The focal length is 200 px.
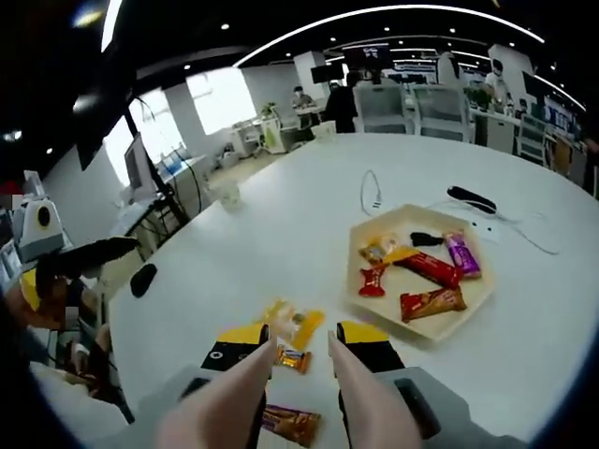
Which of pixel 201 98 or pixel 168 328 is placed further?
pixel 201 98

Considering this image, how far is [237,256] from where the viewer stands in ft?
1.151

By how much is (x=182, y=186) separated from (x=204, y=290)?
6.357ft

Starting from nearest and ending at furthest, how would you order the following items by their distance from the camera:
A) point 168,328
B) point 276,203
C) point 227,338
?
point 227,338, point 168,328, point 276,203

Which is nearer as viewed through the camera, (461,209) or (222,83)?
(461,209)

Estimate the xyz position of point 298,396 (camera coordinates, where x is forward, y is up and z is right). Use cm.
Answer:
(14.9, -16.6, -0.4)

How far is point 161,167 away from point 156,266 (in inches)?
85.89

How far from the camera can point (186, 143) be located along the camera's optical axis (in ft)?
11.775

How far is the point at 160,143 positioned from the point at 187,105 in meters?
1.098

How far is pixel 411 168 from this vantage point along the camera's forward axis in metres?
0.447

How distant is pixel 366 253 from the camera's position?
259 mm

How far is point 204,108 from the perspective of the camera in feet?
11.784

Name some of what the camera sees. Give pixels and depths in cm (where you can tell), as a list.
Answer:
- red bar [432, 268]: 20.2 cm
- brown bar [290, 423]
- beige tray [479, 292]
- paper cup [227, 194]: 48.1 cm
- yellow packet [297, 325]: 20.3 cm
- white cable [378, 198]

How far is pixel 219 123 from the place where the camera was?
4.009 meters

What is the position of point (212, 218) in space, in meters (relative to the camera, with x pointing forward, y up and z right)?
(0.510, 0.038, -0.248)

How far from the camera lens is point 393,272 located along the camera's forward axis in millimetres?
232

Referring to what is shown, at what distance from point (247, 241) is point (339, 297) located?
0.220 metres

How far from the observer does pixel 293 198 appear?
0.465 meters
